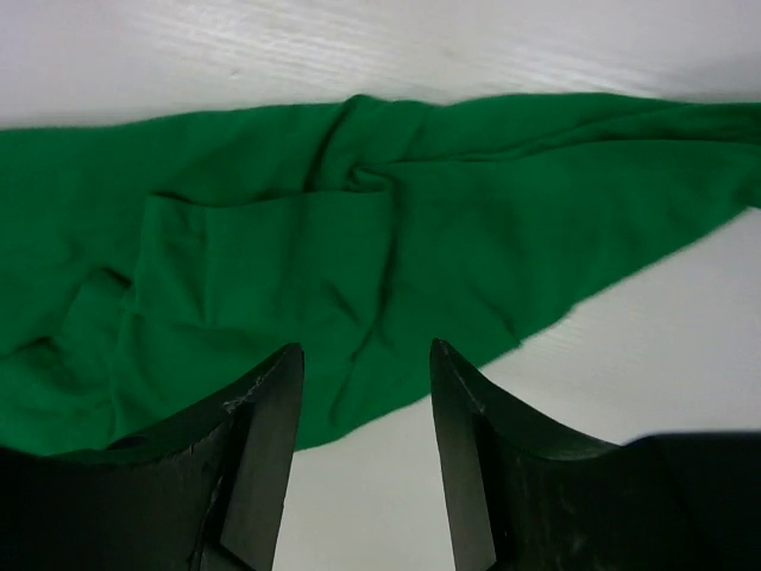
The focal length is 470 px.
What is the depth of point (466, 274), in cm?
22.2
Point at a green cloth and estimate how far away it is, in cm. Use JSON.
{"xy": [363, 228], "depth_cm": 21.9}
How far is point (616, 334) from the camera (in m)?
0.239
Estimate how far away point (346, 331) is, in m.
0.238
